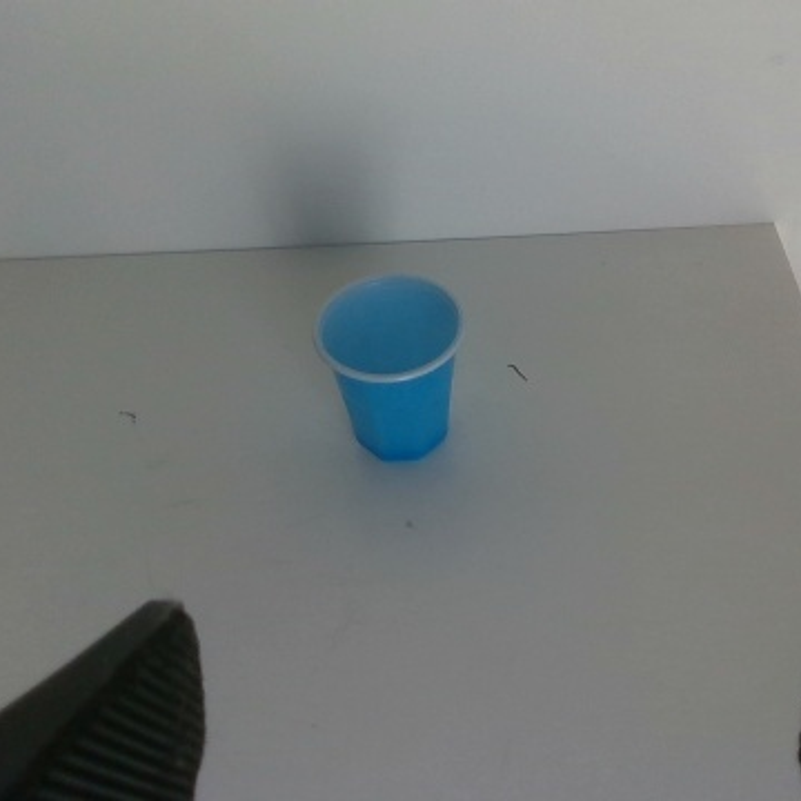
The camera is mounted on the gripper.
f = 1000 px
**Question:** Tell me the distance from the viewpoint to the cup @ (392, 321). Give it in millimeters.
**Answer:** 501 mm

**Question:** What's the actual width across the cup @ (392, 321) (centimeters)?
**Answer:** 5.5 cm

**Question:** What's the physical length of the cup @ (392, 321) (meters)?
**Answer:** 0.092 m

